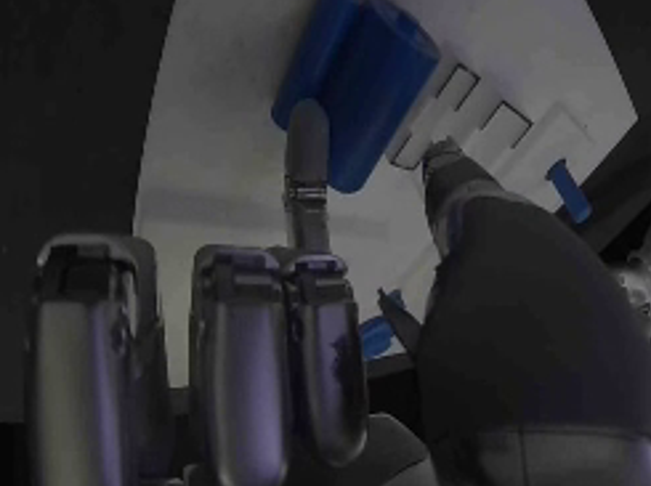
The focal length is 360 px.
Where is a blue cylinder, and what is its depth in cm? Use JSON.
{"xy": [386, 59], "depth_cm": 11.8}
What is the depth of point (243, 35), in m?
0.122
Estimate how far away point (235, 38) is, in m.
0.122
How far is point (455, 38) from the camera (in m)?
0.160
